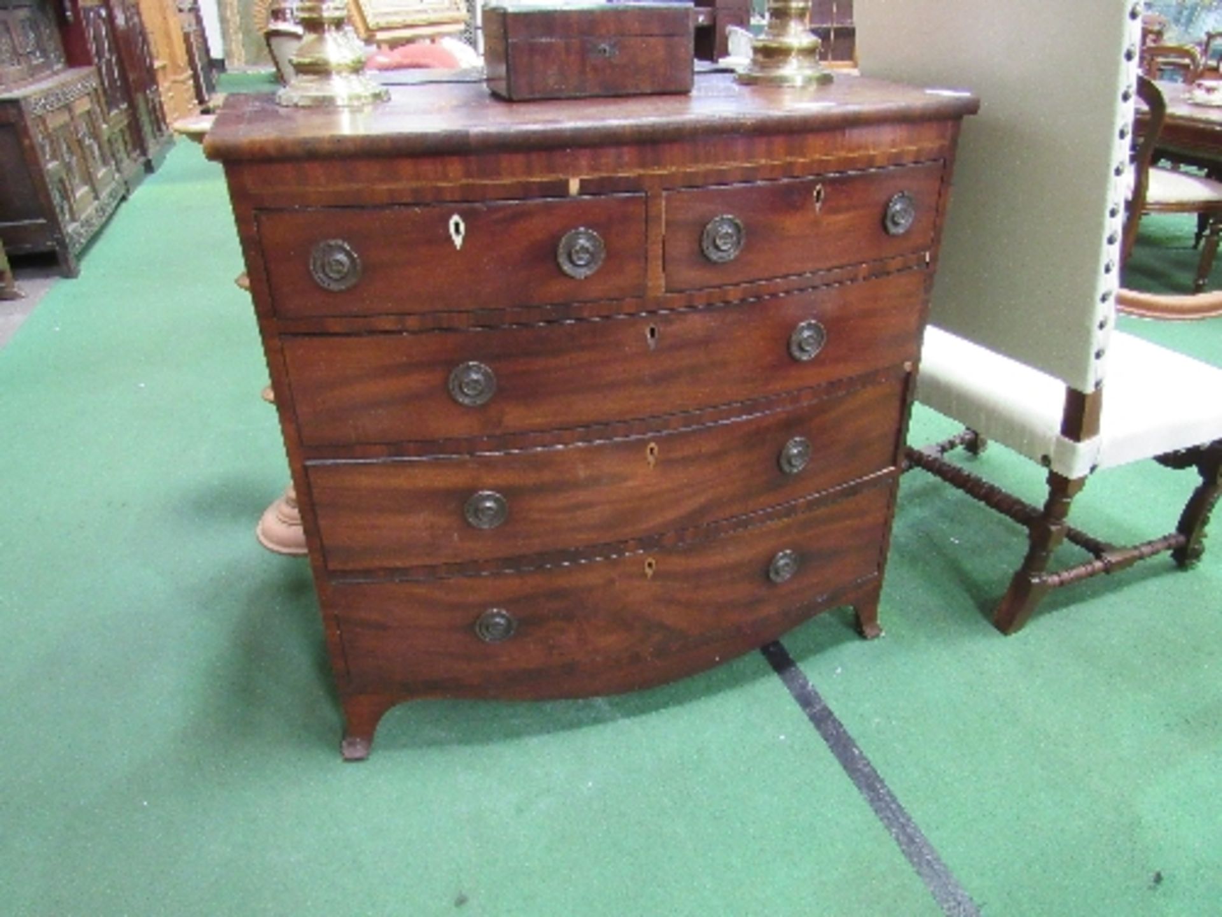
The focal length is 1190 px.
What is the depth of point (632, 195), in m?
1.40
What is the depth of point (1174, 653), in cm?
197.0
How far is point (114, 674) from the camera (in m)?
1.95
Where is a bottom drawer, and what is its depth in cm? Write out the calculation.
Location: (611, 611)
Edge pixels: (347, 664), (880, 551)
Apparent size = sqrt((880 - 347)^2 + (664 - 551)^2) = 545 px
Actual size ≈ 79.5 cm
Distance from the camera = focal length * actual size / apparent size = 1190 * 79.5 / 545 = 173.6 cm
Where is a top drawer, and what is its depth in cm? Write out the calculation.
Location: (455, 257)
Edge pixels: (268, 264), (641, 246)
Apparent size = sqrt((641 - 268)^2 + (264 - 246)^2) = 373 px
Actual size ≈ 43.9 cm
Distance from the camera = focal length * actual size / apparent size = 1190 * 43.9 / 373 = 140.1 cm
